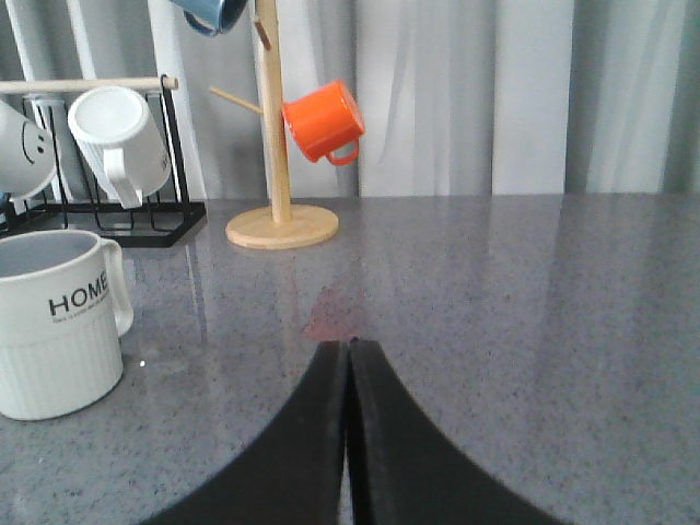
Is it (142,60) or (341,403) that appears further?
(142,60)

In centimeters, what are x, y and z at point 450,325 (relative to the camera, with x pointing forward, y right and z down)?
(42.2, 8.1, 5.9)

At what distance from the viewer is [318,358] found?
103 millimetres

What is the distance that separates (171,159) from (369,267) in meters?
0.31

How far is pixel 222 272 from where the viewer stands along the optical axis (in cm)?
53.4

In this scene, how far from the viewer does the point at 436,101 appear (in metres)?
0.71

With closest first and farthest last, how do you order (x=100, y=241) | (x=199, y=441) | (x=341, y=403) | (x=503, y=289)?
(x=341, y=403) < (x=199, y=441) < (x=100, y=241) < (x=503, y=289)

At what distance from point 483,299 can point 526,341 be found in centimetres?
7.2

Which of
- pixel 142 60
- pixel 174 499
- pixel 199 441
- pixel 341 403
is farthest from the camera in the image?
pixel 142 60

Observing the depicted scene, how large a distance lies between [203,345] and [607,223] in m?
0.47

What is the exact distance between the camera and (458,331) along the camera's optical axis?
41.3 cm

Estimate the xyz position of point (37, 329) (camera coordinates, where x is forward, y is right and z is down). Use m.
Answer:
(0.307, -0.175, 0.045)

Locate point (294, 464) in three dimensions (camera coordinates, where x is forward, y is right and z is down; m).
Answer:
(0.069, -0.007, 0.027)

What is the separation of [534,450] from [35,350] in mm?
285

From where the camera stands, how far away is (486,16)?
2.257ft

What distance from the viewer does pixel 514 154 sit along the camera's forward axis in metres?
0.73

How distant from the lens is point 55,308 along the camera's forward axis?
0.31 meters

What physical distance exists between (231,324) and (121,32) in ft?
1.67

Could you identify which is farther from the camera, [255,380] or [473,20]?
[473,20]

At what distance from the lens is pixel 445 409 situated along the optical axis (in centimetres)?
32.7

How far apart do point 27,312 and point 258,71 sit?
52.0 centimetres

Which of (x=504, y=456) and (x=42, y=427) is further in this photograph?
(x=42, y=427)

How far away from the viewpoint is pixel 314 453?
2.82 inches
